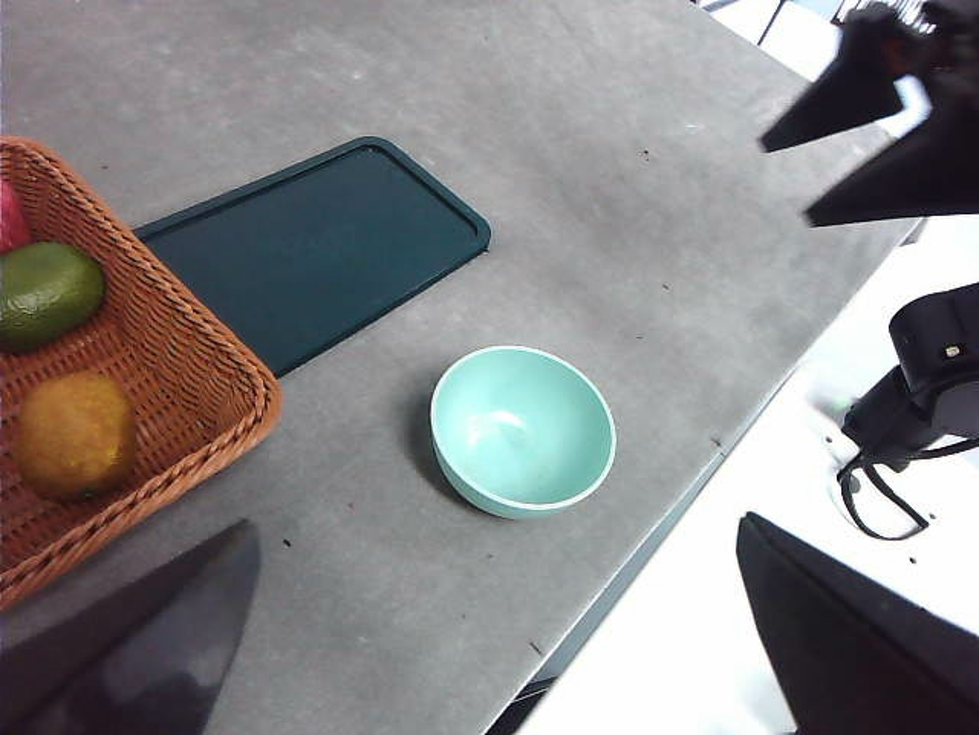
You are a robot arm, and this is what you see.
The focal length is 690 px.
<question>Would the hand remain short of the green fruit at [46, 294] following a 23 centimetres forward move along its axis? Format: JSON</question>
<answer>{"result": true}</answer>
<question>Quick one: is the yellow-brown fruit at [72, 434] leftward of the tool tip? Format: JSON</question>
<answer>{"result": true}</answer>
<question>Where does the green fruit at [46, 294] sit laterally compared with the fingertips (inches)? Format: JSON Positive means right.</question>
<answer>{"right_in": -10.5}</answer>
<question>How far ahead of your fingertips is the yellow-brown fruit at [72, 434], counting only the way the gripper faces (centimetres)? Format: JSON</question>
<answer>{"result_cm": 22.2}</answer>
